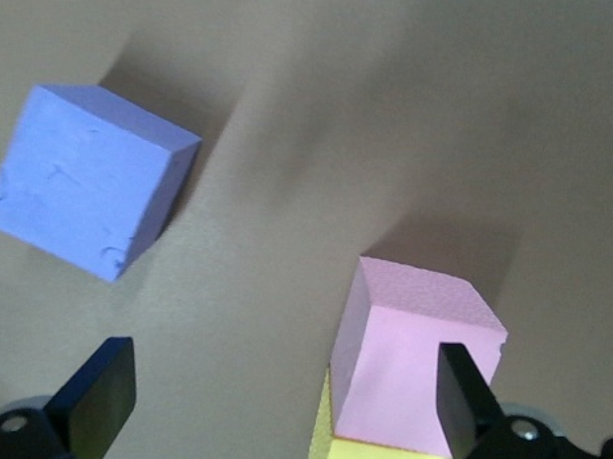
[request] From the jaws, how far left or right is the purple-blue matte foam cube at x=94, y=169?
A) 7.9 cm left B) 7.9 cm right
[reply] A)
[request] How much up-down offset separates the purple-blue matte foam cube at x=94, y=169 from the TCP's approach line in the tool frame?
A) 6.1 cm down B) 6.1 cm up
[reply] B)
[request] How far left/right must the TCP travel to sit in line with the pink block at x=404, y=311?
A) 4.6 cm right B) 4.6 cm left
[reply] A)
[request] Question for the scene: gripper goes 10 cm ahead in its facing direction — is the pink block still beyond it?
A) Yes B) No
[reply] B)
